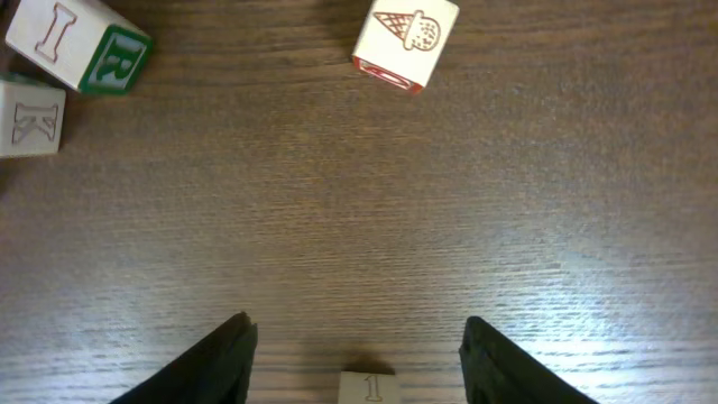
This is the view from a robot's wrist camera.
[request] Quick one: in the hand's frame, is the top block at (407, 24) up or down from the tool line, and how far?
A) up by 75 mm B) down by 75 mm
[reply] A
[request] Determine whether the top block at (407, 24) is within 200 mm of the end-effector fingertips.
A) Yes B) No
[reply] A
